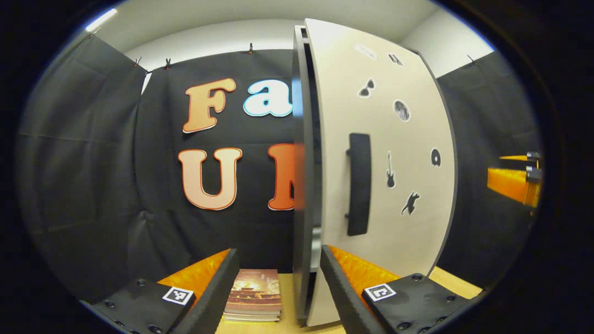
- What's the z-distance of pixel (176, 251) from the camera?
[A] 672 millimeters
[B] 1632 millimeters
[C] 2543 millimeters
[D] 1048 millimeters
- A
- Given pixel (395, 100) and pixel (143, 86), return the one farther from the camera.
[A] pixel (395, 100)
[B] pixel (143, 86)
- B
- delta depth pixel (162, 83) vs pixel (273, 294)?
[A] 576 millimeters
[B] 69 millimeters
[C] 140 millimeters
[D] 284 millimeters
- D
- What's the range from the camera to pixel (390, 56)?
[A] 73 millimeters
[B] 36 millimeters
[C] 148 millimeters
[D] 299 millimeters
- D
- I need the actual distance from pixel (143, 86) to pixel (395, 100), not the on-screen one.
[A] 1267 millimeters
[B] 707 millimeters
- A
